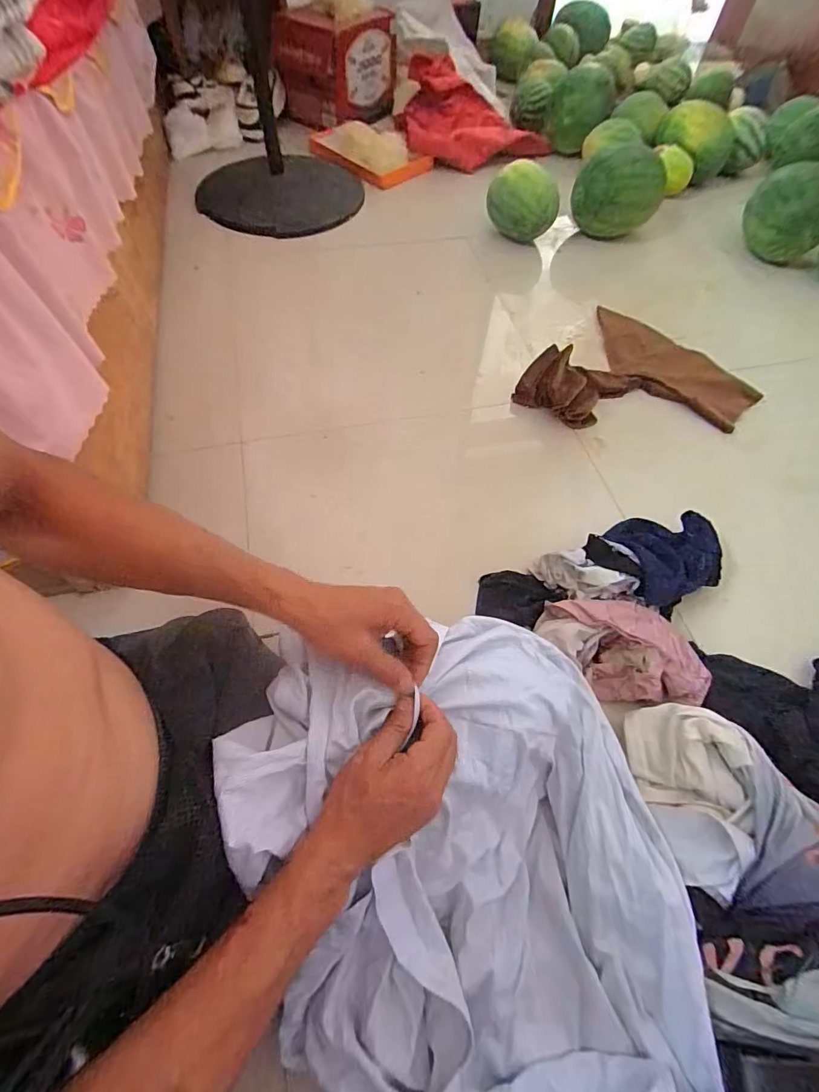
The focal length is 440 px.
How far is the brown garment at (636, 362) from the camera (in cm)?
84.4
